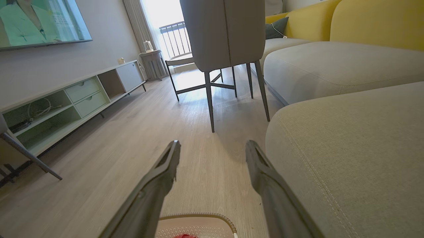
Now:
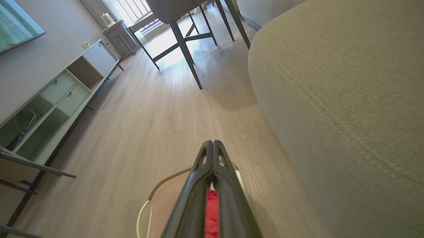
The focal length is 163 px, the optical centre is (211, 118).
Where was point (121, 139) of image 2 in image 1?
[121, 156]
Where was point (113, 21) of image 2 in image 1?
[152, 49]
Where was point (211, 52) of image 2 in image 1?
[230, 101]
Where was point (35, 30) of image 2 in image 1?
[84, 36]
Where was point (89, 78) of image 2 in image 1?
[113, 89]
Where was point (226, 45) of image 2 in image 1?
[245, 100]
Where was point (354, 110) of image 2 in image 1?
[365, 220]
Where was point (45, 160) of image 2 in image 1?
[39, 152]
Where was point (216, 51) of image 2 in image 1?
[235, 102]
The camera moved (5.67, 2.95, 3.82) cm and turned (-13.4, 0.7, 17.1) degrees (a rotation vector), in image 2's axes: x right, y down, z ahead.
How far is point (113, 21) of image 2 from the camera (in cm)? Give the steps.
Same point in image 1: (152, 49)
Lens distortion: small
Corrected for the turn = (152, 49) rotated by (13.4, -0.7, -17.1) degrees = (116, 23)
Parallax in x = 116 - 113 = 3 px, too small to triangulate
Depth: about 308.7 cm
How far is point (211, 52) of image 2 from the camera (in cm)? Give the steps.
Same point in image 1: (230, 101)
Lens distortion: small
Corrected for the turn = (230, 101) rotated by (13.4, -0.7, -17.1) degrees = (217, 56)
Parallax in x = 217 - 211 = 6 px, too small to triangulate
Depth: about 144.4 cm
